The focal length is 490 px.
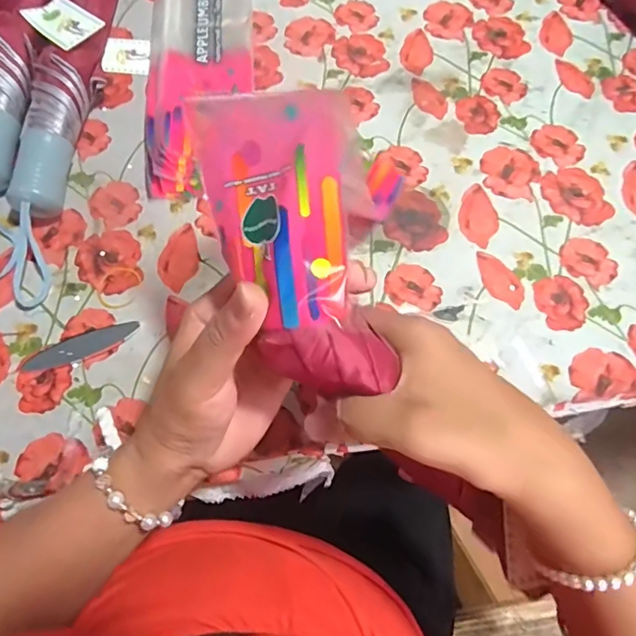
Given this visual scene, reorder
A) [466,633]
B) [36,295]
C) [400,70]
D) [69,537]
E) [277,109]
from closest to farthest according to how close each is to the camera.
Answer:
[277,109], [69,537], [36,295], [400,70], [466,633]

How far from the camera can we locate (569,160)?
1.332ft

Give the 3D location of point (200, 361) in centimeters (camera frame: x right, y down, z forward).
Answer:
(-5.2, 1.9, 21.6)

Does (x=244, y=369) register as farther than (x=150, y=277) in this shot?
No

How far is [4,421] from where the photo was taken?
311 mm

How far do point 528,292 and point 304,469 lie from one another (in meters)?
0.21

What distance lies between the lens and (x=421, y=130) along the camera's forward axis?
410mm

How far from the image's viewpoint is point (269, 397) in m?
0.26

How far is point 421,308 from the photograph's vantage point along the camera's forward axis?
0.36 m

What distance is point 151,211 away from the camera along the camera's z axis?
36.9 cm

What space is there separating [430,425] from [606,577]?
3.63 inches

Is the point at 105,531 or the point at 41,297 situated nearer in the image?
the point at 105,531

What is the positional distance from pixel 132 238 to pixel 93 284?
45 millimetres

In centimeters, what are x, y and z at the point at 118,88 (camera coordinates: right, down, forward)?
(-17.5, -20.1, 40.4)

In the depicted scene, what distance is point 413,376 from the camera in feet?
0.74

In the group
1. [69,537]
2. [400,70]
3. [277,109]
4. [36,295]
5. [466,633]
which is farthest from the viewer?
[466,633]

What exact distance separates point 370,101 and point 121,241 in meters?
0.24

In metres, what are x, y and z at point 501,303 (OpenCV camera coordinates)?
(0.129, -0.012, 0.362)

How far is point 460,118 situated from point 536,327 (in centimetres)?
18.7

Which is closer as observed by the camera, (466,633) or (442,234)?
(442,234)

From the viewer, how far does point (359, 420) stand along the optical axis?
22.0 centimetres

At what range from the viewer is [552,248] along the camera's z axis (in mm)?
380

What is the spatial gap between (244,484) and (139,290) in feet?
0.53
